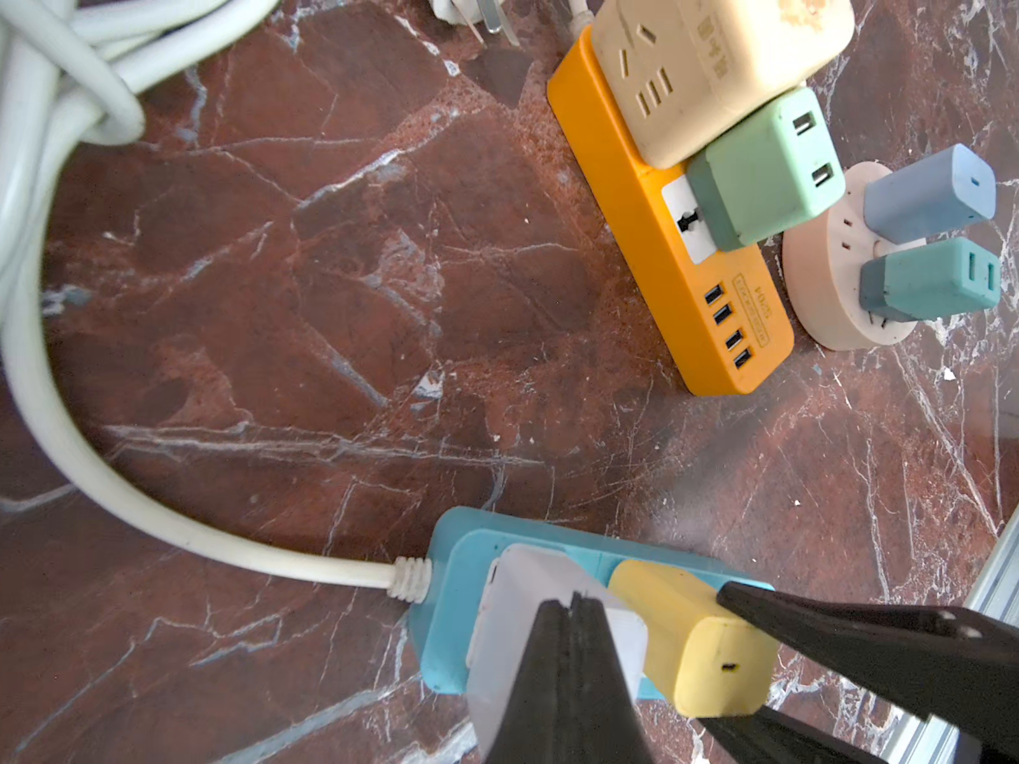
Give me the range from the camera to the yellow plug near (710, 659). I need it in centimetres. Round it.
13
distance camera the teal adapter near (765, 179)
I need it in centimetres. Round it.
16
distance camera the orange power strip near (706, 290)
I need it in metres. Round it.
0.19
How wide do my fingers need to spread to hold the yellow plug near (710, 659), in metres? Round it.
0.03
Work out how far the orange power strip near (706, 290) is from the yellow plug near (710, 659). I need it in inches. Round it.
5
